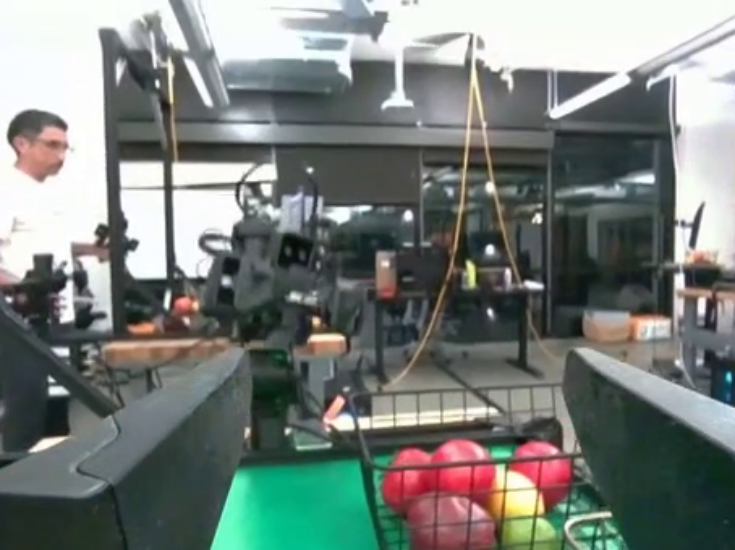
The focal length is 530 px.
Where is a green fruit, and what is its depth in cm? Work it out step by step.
Location: (530, 539)
Endpoints: (502, 545), (560, 545)
Size in pixels = 560 - 502 = 58 px
Actual size ~ 5.2 cm
Distance = focal length * actual size / size in pixels = 530 * 5.2 / 58 = 47.5 cm
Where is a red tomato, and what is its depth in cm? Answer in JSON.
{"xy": [465, 479], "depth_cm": 49.5}
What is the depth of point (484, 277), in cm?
429.6
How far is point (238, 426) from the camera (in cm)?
9.9
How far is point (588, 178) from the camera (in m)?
4.752
